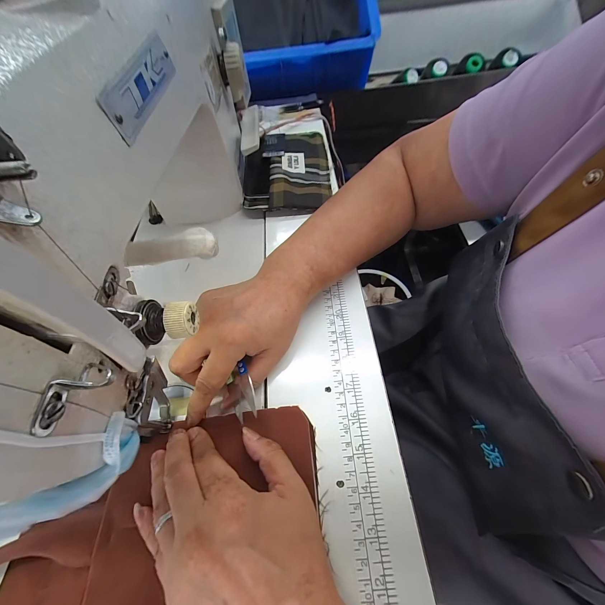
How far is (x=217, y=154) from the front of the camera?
12.16 inches

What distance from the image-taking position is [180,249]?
0.169 meters

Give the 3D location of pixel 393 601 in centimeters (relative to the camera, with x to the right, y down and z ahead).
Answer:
(5.7, 18.9, 16.6)

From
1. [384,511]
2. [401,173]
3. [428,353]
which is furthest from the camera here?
[428,353]

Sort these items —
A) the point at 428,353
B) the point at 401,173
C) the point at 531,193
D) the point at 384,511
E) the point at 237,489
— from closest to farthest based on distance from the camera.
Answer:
the point at 237,489, the point at 384,511, the point at 531,193, the point at 401,173, the point at 428,353

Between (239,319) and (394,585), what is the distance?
206 mm

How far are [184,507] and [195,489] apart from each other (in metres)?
0.010

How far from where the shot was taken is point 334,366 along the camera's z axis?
9.75 inches

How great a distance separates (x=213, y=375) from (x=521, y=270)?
24.9 centimetres

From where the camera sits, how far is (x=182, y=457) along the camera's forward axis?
7.25 inches

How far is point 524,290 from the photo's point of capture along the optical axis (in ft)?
0.642

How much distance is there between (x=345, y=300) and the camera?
28.7 centimetres

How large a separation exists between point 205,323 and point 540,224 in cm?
27.0

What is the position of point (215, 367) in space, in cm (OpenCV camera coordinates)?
(-6.8, 5.1, 20.5)

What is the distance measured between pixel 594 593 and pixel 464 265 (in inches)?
10.87

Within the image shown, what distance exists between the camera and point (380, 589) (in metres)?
0.169

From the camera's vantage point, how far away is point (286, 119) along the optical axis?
0.496m

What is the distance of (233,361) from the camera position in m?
0.210

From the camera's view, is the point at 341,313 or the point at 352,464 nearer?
the point at 352,464

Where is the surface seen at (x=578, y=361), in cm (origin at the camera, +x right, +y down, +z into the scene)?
(17.7, 3.8, 16.9)

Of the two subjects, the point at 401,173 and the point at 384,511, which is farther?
the point at 401,173

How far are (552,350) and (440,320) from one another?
15.8 cm
